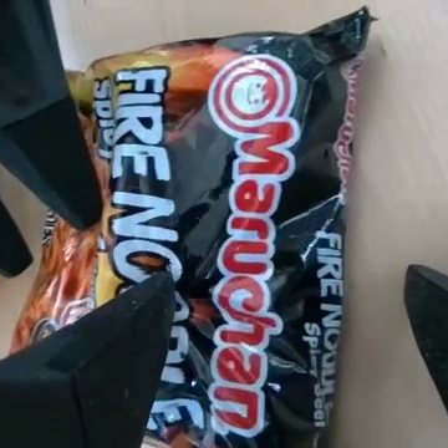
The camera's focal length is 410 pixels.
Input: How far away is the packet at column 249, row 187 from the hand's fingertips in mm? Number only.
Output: 31
